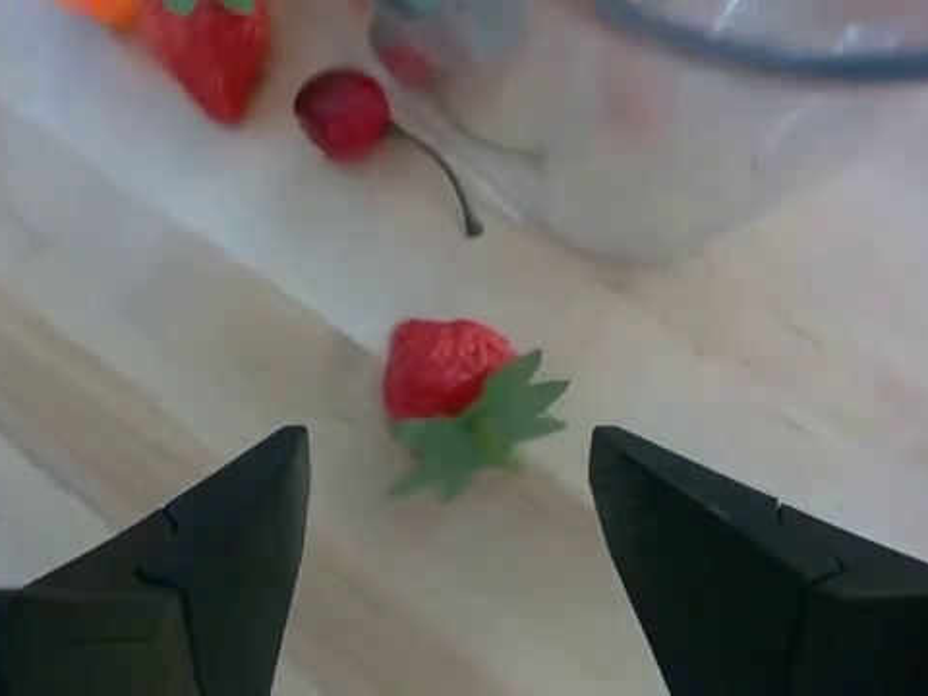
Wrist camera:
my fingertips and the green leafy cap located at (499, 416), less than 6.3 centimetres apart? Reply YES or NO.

YES.

